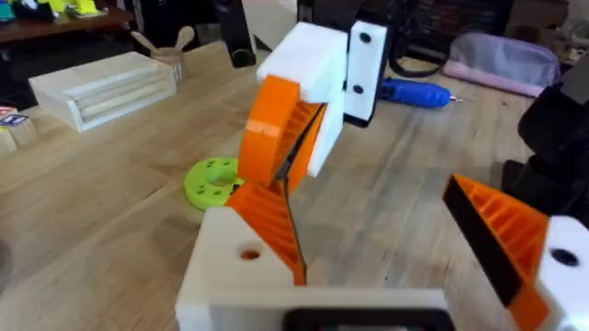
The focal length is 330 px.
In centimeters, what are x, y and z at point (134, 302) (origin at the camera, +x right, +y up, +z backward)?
(-14.1, -12.0, -30.1)

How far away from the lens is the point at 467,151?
0.54 meters

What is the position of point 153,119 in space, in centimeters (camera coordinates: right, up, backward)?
(-22.9, 8.3, -55.5)

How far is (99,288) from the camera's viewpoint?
1.017 feet

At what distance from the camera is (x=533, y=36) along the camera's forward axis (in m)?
1.65

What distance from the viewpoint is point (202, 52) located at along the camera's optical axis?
0.81 meters

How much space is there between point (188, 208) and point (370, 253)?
0.22 m

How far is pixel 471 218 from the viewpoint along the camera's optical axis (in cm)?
14.4

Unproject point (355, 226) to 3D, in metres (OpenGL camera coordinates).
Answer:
(0.075, -0.068, -0.395)

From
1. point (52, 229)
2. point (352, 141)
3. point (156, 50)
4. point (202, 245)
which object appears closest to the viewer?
point (202, 245)

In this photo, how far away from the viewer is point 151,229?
37.0 cm

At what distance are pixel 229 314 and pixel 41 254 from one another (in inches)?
13.52

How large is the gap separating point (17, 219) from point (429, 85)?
659 millimetres

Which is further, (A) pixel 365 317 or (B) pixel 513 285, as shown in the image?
(B) pixel 513 285

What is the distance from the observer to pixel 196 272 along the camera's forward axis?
0.327 ft

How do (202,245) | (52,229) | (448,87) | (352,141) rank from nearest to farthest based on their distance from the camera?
(202,245) → (52,229) → (352,141) → (448,87)

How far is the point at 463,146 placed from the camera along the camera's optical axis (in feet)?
1.82

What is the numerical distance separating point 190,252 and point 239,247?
0.862ft

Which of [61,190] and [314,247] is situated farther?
[61,190]

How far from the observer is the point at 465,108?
2.187 ft

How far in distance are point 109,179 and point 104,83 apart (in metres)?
0.20

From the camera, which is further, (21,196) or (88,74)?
(88,74)

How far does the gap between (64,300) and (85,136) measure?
0.924ft
